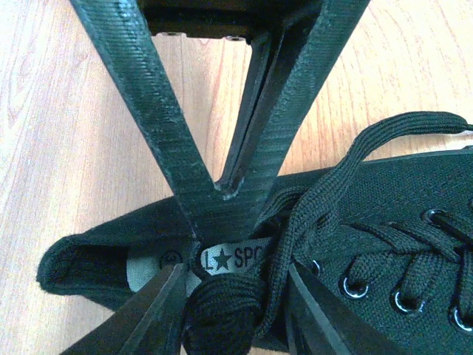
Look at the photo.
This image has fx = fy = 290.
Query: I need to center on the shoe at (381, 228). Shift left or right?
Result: Right for the shoe at (381, 228).
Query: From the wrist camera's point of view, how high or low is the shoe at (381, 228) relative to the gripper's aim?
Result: Shift 1.5 cm up to line up.
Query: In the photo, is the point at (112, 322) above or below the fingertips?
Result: In the photo, the point at (112, 322) is below the fingertips.
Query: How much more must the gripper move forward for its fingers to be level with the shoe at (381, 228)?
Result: Close to 0.9 cm.
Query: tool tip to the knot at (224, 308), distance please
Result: Close to 1.3 cm.
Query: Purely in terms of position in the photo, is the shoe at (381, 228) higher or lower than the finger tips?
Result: The shoe at (381, 228) is higher in the photo.
